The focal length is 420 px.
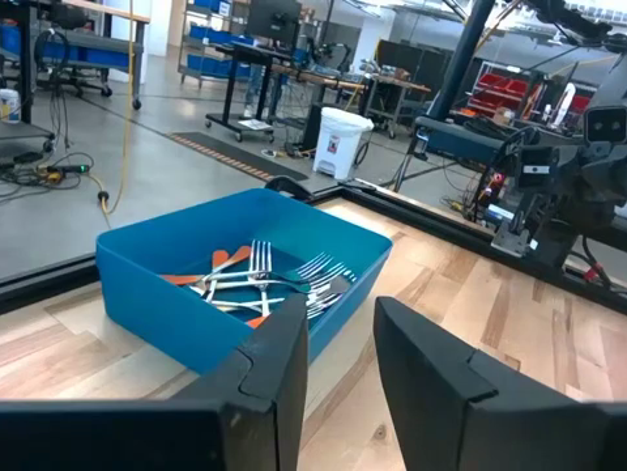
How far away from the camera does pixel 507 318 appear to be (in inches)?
20.38

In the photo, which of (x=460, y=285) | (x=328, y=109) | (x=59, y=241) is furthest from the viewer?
(x=328, y=109)

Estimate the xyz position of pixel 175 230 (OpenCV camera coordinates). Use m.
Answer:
(-0.136, -0.005, 0.414)

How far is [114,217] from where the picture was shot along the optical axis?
7.914ft

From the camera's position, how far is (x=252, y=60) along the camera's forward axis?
13.450 feet

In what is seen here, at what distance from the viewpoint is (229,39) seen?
14.002 feet

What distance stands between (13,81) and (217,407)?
460.2cm

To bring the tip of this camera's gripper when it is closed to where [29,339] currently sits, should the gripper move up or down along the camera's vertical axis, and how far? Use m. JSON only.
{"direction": "down", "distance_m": 0.056}

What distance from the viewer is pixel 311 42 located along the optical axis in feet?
13.667

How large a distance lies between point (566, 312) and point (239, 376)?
629mm

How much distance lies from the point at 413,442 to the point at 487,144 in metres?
1.107

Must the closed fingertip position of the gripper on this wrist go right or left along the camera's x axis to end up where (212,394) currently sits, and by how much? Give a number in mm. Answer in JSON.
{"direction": "left", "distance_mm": 22}

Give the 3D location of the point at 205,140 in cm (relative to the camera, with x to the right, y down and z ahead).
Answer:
(-112.8, -98.9, 439.9)

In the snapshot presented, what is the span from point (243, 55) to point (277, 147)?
1.110 meters

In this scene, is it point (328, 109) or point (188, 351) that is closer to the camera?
point (188, 351)

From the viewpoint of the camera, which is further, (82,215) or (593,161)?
(82,215)

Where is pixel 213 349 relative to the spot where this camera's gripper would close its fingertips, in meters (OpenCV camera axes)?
(-0.078, 0.060, 0.184)

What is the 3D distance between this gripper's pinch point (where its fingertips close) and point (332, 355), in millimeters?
276

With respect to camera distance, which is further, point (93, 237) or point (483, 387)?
point (93, 237)

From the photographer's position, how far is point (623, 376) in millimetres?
462

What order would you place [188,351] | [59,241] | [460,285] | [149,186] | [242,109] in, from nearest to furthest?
[188,351] < [460,285] < [59,241] < [149,186] < [242,109]

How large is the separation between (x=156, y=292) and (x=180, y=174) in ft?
10.520

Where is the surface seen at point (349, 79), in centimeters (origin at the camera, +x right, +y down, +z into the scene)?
(37.9, -166.2, 452.0)

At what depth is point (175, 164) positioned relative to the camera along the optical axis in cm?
351.9

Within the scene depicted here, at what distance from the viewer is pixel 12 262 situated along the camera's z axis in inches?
70.96

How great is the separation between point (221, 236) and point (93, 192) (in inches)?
99.32

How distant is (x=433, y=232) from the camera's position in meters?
0.742
